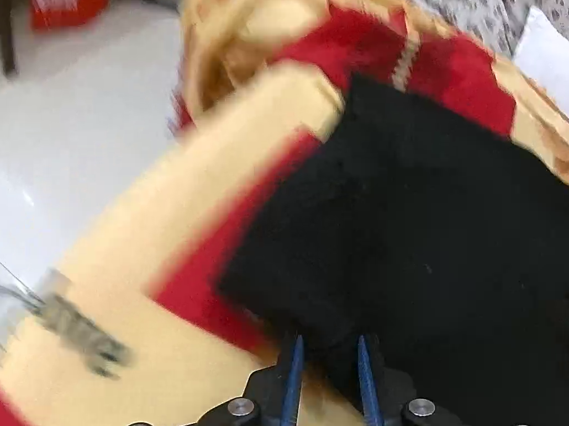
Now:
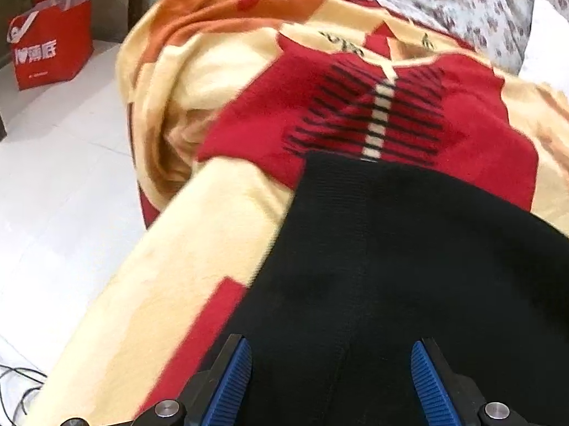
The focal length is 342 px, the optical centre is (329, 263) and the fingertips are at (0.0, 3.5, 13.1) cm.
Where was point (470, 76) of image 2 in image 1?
[471, 49]
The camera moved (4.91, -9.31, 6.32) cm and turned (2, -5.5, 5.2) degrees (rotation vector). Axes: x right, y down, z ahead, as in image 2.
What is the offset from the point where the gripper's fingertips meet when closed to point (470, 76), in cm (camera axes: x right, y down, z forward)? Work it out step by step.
In image 1: (471, 49)
Lens distortion: too large to triangulate
Depth ≈ 25.2 cm
Right of the camera ≈ 12.6 cm
Down from the camera ≈ -16.6 cm
From the fingertips = (right, down, depth) − fingertips = (12.6, -16.6, 25.2) − (0.0, 3.5, 13.1) = (12.6, -20.1, 12.1) cm
Would closing now pinch that exact spot? no
